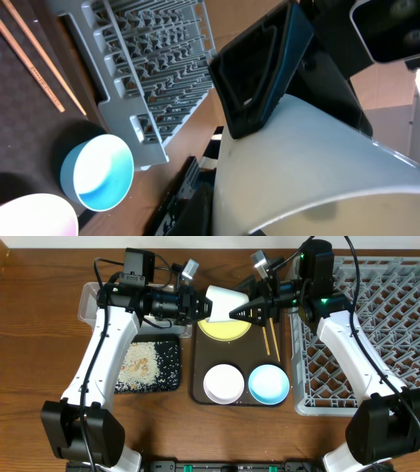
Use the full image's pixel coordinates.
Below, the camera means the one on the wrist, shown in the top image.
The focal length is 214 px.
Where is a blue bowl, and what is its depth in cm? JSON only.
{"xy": [99, 171], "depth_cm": 38.0}
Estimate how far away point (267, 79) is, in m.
0.099
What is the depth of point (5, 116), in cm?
26.3
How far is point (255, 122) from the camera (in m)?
0.086
